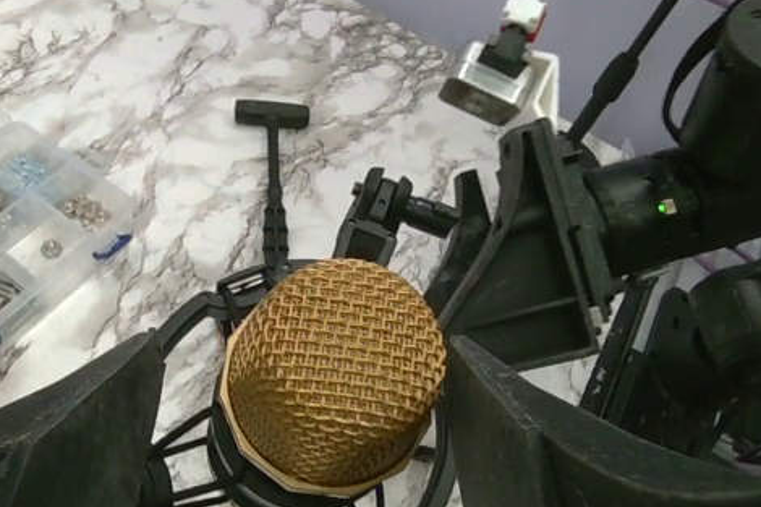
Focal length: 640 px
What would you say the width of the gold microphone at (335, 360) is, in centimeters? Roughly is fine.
5cm

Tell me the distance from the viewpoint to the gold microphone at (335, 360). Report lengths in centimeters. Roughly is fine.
12cm

